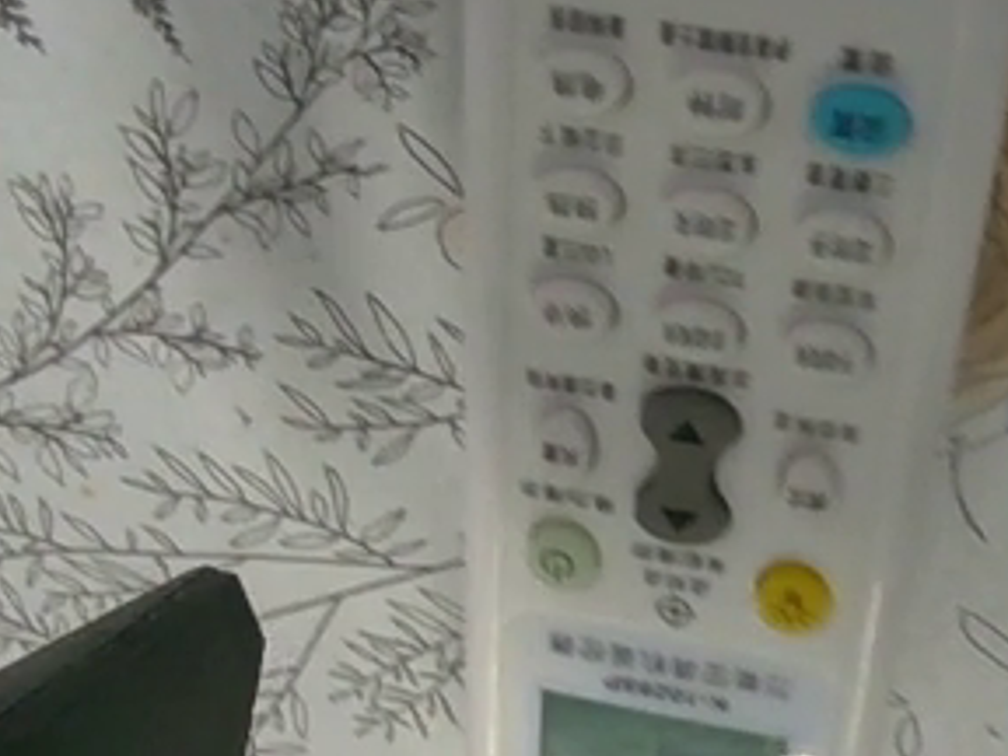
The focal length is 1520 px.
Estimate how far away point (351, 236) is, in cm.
17.6
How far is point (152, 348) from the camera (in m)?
0.19
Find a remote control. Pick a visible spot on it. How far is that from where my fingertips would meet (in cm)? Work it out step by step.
Where the fingertips would meet: at (681, 602), depth: about 14.9 cm
Remote control: at (743, 5), depth: about 13.1 cm
Ahead = object depth - fingertip depth = 13.1 - 14.9 = -1.8 cm
Right of the fingertips: about 0.5 cm
Down from the fingertips: about -5.4 cm
Total distance = sqrt(ahead^2 + right^2 + down^2) = sqrt((-1.8)^2 + 0.5^2 + (-5.4)^2) = 5.7 cm
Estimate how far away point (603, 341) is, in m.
0.15
